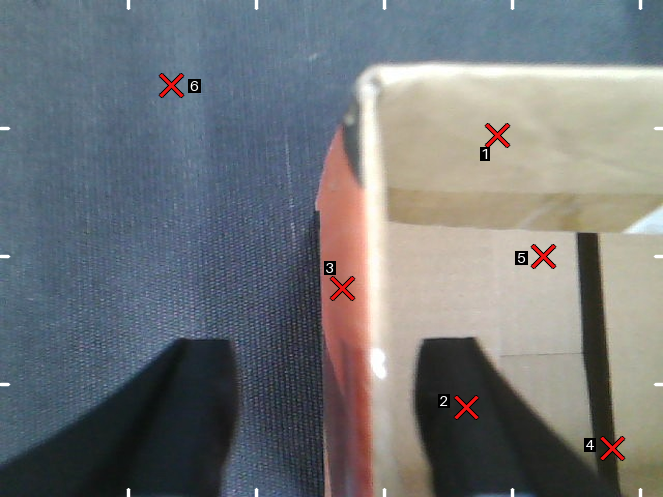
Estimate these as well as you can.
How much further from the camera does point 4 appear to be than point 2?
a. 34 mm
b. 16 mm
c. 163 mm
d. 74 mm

c.

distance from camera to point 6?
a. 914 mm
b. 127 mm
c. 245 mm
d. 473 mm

c.

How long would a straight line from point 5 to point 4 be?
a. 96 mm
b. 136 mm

a.

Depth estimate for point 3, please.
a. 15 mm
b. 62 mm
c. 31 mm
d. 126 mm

d.

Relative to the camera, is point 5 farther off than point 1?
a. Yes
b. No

a.

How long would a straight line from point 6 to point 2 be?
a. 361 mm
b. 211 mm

b.

